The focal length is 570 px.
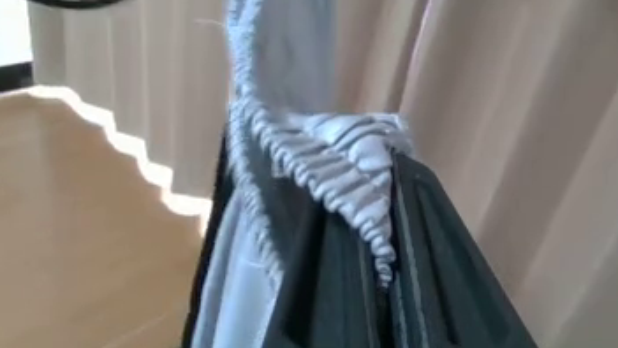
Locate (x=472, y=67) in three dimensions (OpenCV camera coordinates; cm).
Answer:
(22.9, -14.8, 79.3)

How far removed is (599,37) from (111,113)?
1204 millimetres

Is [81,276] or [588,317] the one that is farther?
[81,276]

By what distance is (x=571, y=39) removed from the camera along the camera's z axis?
68.6 centimetres

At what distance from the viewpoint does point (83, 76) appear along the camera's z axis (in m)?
1.529

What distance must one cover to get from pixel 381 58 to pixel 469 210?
27.4 cm

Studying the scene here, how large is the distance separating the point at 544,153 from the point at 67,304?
0.962m

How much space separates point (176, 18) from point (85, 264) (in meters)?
0.571

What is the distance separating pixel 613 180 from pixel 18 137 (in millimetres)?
1480

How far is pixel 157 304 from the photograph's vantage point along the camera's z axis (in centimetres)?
120.1

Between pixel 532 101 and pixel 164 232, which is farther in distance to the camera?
pixel 164 232

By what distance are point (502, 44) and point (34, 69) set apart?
138.1 cm

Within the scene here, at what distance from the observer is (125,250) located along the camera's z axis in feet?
4.314

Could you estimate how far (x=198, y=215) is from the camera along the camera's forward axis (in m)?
1.430

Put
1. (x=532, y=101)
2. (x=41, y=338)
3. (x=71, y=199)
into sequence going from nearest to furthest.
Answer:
(x=532, y=101), (x=41, y=338), (x=71, y=199)

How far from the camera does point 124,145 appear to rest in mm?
1532

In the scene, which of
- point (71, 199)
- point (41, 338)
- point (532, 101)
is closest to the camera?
point (532, 101)

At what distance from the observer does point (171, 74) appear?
1.251 m

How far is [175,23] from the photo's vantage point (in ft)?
3.852

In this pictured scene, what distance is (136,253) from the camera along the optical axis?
4.294ft

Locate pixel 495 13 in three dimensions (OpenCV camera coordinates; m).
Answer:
(0.245, -0.211, 0.747)

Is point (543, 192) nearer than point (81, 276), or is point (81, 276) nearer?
point (543, 192)

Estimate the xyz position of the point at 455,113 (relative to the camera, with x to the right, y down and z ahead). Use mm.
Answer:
(216, -89, 838)
